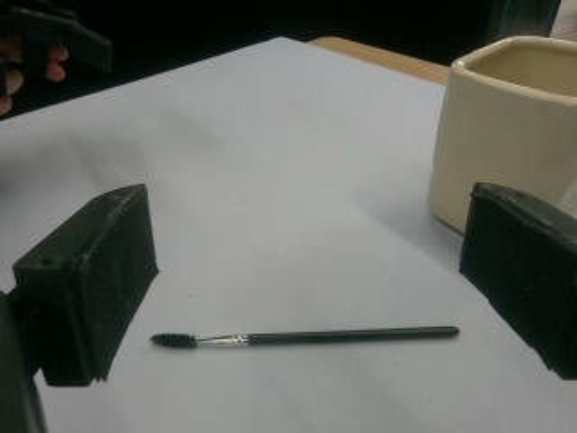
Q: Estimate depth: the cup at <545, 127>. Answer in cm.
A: About 19.1 cm
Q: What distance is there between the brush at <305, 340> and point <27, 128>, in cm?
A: About 44.7 cm
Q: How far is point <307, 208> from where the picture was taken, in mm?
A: About 309 mm
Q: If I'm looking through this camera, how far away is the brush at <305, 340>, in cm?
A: About 21.6 cm
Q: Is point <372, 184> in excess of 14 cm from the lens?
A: Yes
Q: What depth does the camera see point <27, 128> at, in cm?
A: About 46.7 cm
